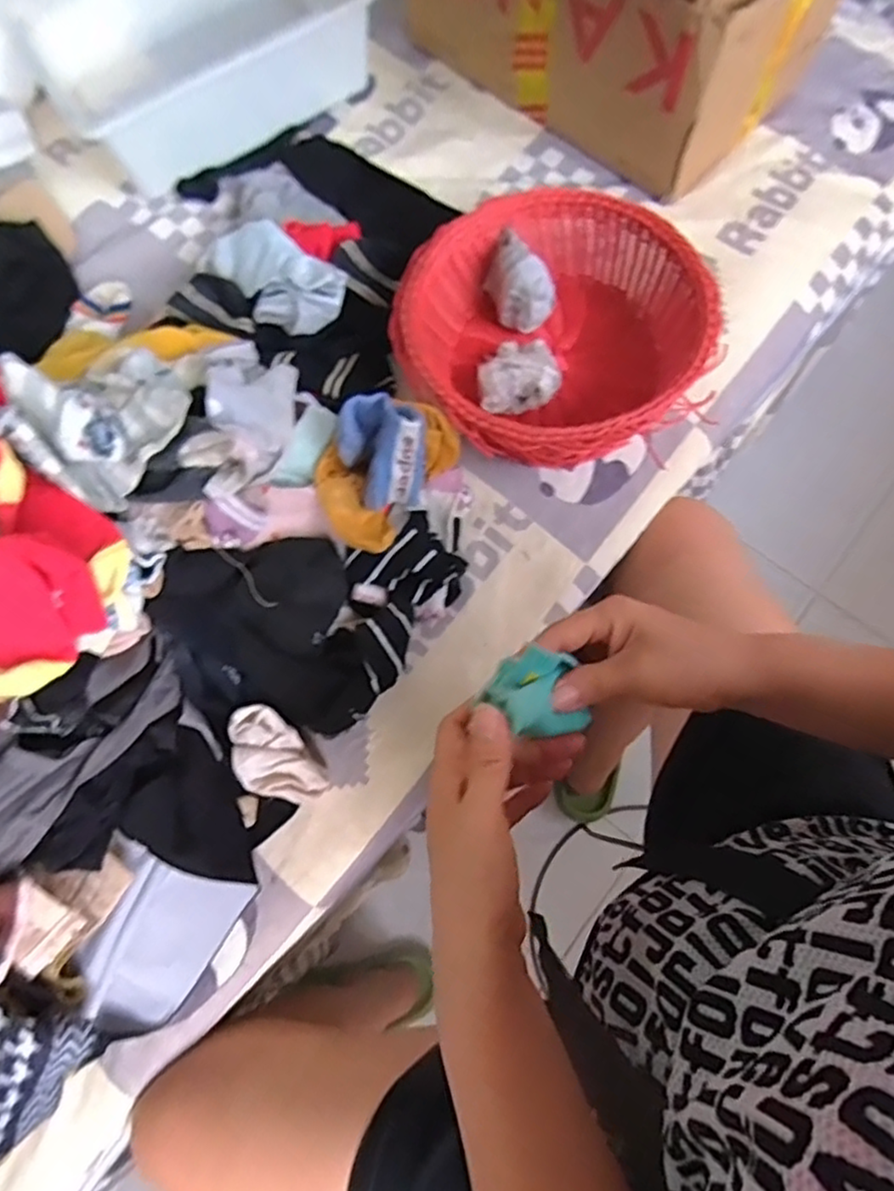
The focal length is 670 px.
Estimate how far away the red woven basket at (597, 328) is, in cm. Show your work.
Edge pixels: (388, 326), (723, 326)
Real span ≈ 32.4 cm
Apparent span = 723 − 388 = 335 px
Distance from the camera = focal length × real span ÷ apparent span = 670 × 32.4 ÷ 335 = 64.8 cm
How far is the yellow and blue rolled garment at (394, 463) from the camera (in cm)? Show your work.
Edge pixels: (438, 410), (335, 539)
Real span ≈ 13.6 cm
Apparent span = √((438 − 335)² + (539 − 410)²) = 165 px
Distance from the camera = focal length × real span ÷ apparent span = 670 × 13.6 ÷ 165 = 55.2 cm
